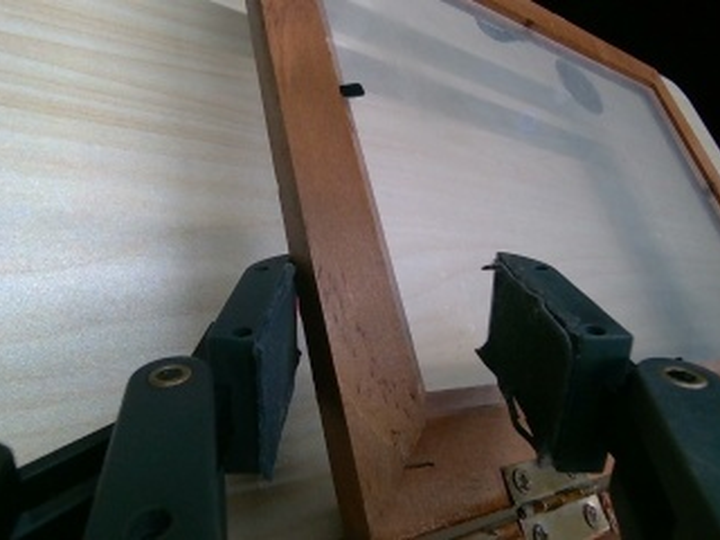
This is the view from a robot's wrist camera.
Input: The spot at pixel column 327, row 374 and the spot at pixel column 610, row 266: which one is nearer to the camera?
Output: the spot at pixel column 327, row 374
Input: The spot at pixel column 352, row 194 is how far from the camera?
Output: 10 cm
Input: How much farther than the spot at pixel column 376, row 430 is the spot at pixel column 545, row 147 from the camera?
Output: 20 cm
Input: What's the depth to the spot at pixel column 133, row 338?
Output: 11 cm
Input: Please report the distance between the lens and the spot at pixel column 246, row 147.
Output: 16 cm
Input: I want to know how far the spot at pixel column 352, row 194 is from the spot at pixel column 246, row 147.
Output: 7 cm
